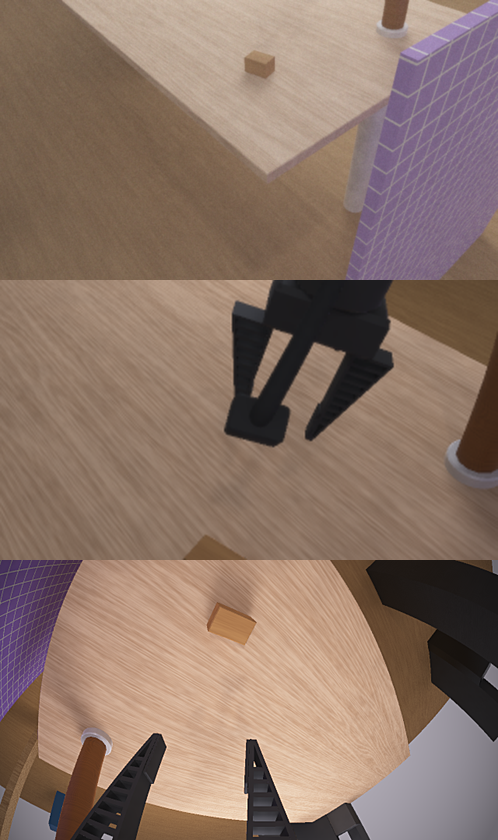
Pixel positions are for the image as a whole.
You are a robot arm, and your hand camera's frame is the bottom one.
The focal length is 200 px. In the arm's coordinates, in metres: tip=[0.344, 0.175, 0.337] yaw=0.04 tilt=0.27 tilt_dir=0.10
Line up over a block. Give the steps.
Block: pixel (230, 624)
Where the gripper would land: (196, 634)
Gap right in the picture ≈ 0.055 m
Gap up in the picture ≈ 0.027 m
Picture right, in the arm's axes = (cos(yaw), sin(yaw)) = (cos(0.04), sin(0.04)) = (0.999, 0.040)
Picture up, in the arm's axes = (-sin(yaw), cos(yaw)) = (-0.040, 0.999)
Move = gap right × picture right + gap up × picture up = 0.055 × (0.999, 0.040) + 0.027 × (-0.040, 0.999) = (0.054, 0.029) m
New position = tip + move = (0.344, 0.175) + (0.054, 0.029) = (0.398, 0.204) m
Length of the move = √(0.054² + 0.029²) = 0.061 m
Lined up before the move (within 0.02 m)? 0.061 ≥ 0.02, so no
